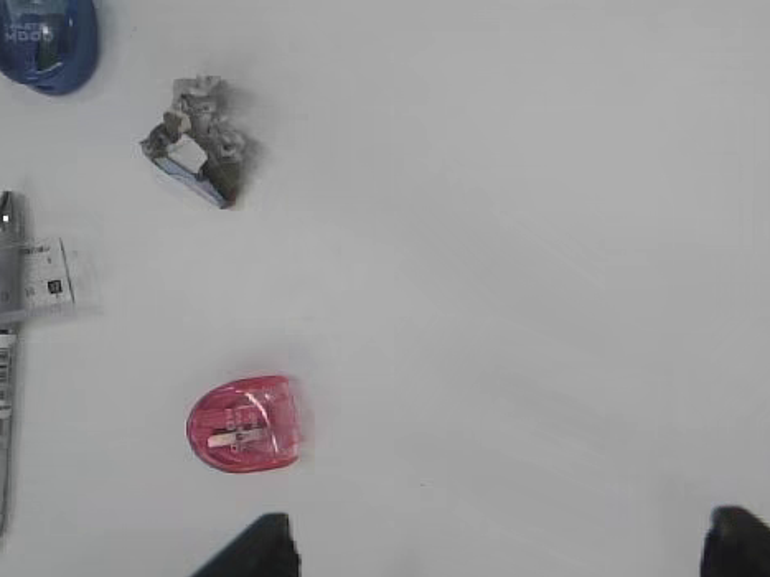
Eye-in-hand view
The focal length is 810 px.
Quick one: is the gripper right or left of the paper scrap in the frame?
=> right
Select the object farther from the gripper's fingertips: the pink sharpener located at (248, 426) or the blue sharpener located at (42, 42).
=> the blue sharpener
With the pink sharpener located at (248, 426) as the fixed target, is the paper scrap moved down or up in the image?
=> down
